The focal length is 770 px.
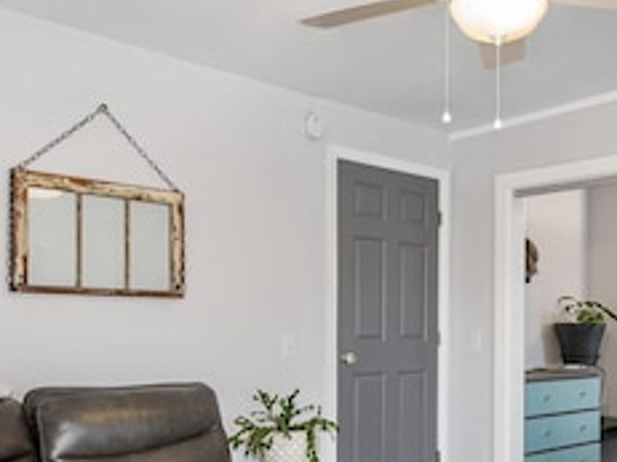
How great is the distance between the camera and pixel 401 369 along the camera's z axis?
455cm

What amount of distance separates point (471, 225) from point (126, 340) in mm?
2189

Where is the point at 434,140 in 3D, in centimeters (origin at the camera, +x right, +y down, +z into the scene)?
(81, -55, 487)

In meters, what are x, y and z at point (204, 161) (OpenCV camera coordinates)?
(-0.48, -0.32, 3.97)

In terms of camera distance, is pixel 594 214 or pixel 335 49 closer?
pixel 335 49

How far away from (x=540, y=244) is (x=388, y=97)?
7.32 feet

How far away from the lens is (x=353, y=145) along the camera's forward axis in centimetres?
451

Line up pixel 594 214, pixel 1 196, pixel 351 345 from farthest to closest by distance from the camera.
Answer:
1. pixel 594 214
2. pixel 351 345
3. pixel 1 196

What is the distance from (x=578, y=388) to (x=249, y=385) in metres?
2.27

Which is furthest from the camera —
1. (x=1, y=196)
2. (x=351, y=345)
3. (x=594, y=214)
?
(x=594, y=214)

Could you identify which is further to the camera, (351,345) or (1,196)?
(351,345)

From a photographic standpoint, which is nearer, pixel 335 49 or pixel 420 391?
pixel 335 49

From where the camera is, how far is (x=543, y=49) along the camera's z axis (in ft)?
11.2

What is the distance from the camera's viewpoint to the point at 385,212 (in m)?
4.61

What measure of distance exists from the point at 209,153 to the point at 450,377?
1998 millimetres

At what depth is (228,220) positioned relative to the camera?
401 cm

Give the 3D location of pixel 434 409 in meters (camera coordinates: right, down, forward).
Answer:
(0.80, 1.13, 4.66)

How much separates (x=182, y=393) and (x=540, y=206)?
3.68m

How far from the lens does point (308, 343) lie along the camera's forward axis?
165 inches

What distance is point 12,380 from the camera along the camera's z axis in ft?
11.0

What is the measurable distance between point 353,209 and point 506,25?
2.49m

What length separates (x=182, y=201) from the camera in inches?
152

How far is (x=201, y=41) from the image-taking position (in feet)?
12.0
